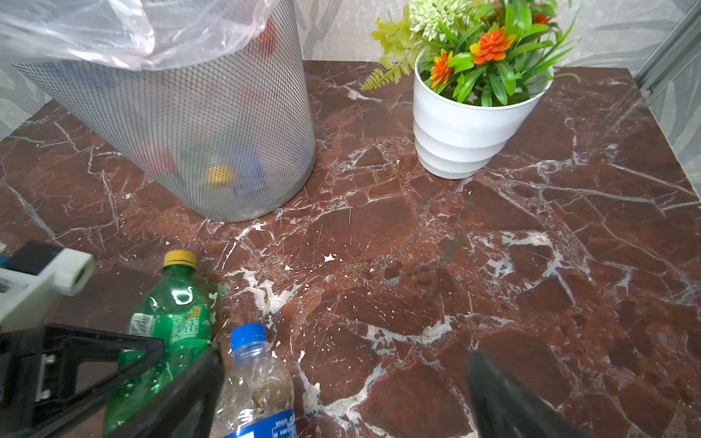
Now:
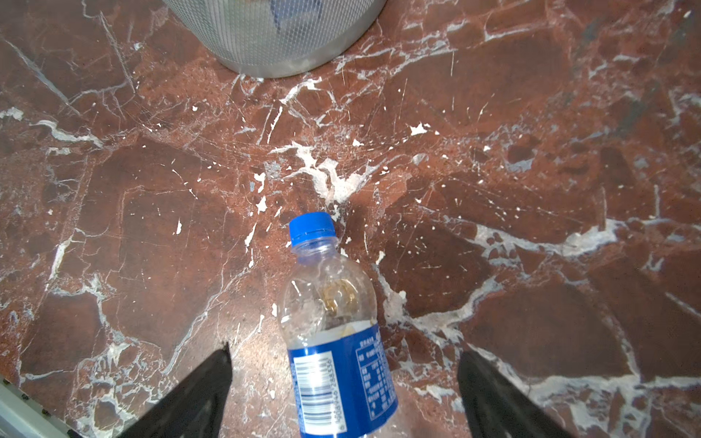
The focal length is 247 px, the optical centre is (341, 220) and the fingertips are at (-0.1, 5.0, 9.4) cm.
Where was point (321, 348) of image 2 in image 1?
[245, 429]
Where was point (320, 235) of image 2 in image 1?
[254, 340]
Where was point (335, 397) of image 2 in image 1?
out of view
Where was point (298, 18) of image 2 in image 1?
[250, 187]
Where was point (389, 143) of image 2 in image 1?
[310, 267]
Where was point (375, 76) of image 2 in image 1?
[301, 222]
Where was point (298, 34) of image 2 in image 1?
[249, 199]
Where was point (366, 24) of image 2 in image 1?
[297, 189]
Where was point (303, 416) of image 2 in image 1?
out of view
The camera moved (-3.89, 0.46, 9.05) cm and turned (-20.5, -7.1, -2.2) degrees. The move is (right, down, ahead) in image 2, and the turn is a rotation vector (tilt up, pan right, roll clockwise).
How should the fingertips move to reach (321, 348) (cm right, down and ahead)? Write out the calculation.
Match in image 1: (245, 429)
Lens distortion: small, but non-square pixels can throw off triangulation
Estimated depth ~ 12.6 cm
Right of the camera ~ -1.0 cm
Down from the camera ~ 6.1 cm
Offset = (right, down, depth) - fingertips = (-1.0, 6.1, 12.6) - (-0.1, 5.0, 9.4) = (-0.9, 1.1, 3.2) cm
Would the fingertips close on that exact spot? no
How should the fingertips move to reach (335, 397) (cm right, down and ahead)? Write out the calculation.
Match in image 1: out of view, so can't triangulate
Estimated depth ~ 12.0 cm
Right of the camera ~ -0.3 cm
Down from the camera ~ 8.0 cm
Offset = (right, down, depth) - fingertips = (-0.3, 8.0, 12.0) - (-0.1, 5.0, 9.4) = (-0.2, 3.0, 2.6) cm
Would the fingertips close on that exact spot? no
